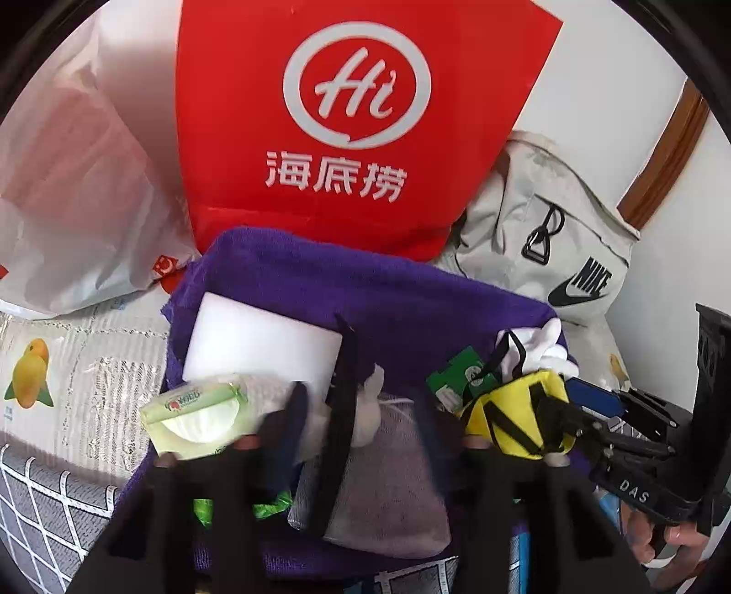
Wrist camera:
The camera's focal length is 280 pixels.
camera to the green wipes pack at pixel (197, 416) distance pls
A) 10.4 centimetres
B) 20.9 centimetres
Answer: A
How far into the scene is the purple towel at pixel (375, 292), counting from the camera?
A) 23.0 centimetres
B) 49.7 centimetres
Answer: A
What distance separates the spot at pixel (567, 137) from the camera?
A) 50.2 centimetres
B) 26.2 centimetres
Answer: B
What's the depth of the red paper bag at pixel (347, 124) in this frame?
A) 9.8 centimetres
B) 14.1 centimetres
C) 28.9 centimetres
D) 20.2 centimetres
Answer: B
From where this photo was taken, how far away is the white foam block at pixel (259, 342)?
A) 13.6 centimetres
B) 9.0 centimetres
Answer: A
